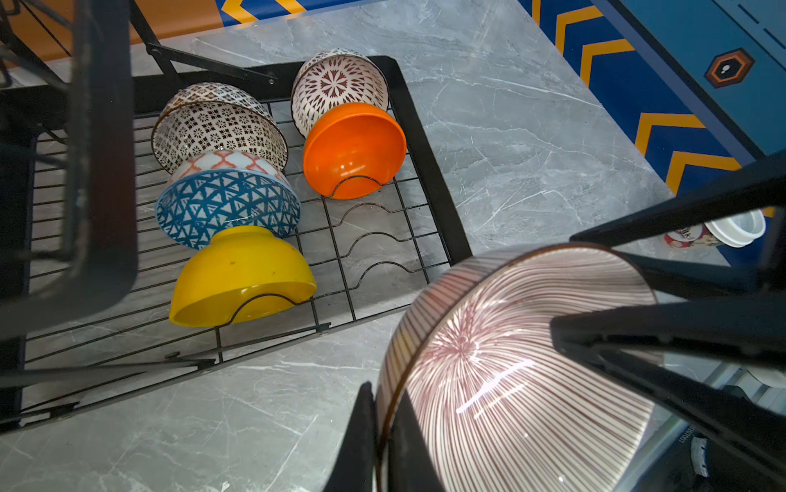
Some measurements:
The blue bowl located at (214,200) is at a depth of 0.221 meters.
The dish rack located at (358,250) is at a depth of 0.330 meters.
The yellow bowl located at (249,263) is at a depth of 0.197 meters.
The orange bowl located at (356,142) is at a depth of 0.307 meters.
